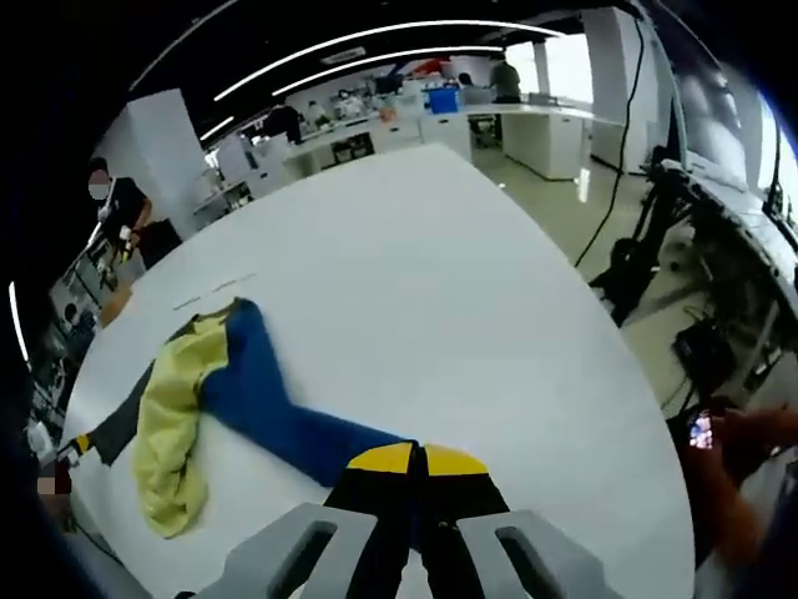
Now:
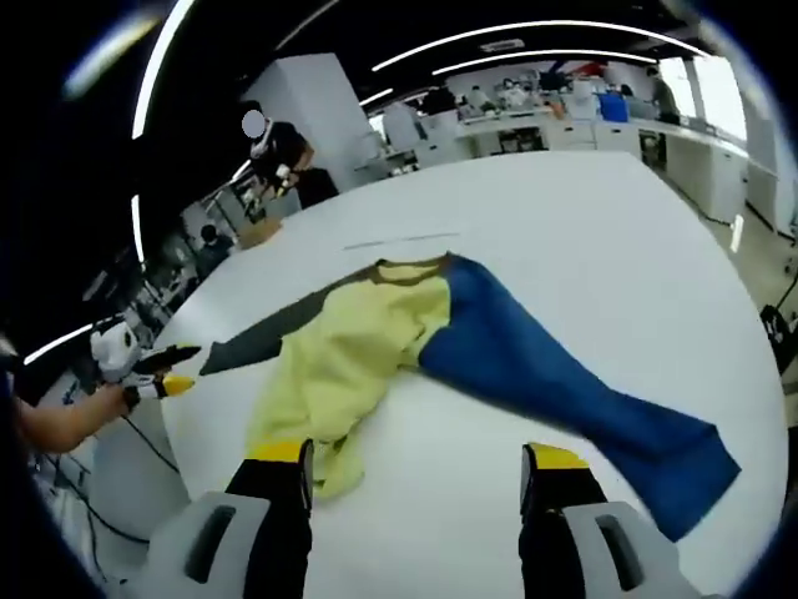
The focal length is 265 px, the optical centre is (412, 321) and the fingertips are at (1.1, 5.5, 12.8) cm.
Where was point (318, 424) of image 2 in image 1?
[164, 461]
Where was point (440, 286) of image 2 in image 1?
[220, 330]
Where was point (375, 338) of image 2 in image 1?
[175, 384]
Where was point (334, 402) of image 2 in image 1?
[168, 441]
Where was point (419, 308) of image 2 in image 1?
[206, 354]
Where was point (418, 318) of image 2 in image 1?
[206, 363]
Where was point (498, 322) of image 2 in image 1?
[261, 359]
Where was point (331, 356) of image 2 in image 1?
[153, 406]
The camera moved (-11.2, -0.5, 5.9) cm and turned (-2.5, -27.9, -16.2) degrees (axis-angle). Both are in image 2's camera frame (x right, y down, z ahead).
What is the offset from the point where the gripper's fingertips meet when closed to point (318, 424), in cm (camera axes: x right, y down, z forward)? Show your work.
In image 1: (164, 461)
Lens distortion: too large to triangulate
Depth ≈ 19.6 cm
Right of the camera ≈ -7.7 cm
Down from the camera ≈ 8.5 cm
Offset = (right, down, depth) - fingertips = (-7.7, 8.5, 19.6) - (1.1, 5.5, 12.8) = (-8.8, 3.0, 6.8) cm
Between the fingers? no
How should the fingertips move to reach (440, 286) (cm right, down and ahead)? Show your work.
In image 1: (220, 330)
Lens distortion: too large to triangulate
Depth ≈ 28.7 cm
Right of the camera = (x - centre x) × depth / focal length = (440 - 412) × 28.7 / 265 = 3.0 cm
Down from the camera = (y - centre y) × depth / focal length = (286 - 321) × 28.7 / 265 = -3.8 cm
Offset = (right, down, depth) - fingertips = (3.0, -3.8, 28.7) - (1.1, 5.5, 12.8) = (1.9, -9.3, 15.9) cm
Between the fingers? no
